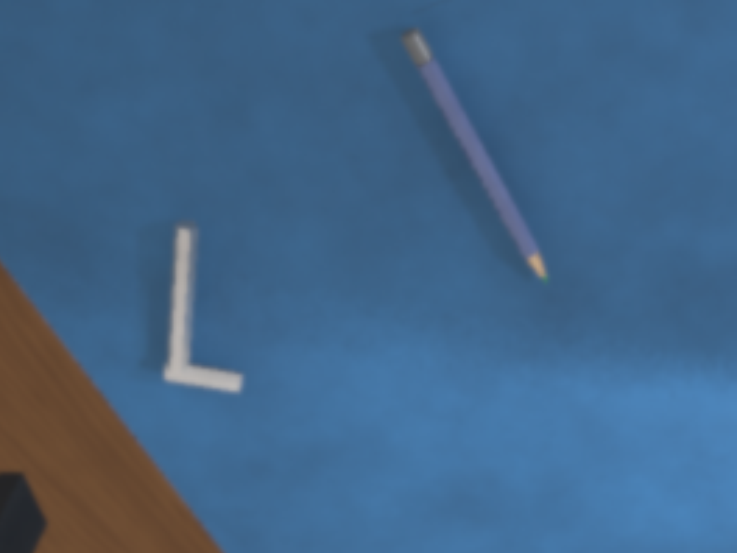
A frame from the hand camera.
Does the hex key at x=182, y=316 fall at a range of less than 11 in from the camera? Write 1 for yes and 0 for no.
0
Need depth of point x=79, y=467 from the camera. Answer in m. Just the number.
1.465
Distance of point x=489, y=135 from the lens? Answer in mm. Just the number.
420
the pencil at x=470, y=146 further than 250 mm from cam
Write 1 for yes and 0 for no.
1
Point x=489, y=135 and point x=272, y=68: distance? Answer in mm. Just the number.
87
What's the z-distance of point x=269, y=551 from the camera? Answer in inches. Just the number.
22.7
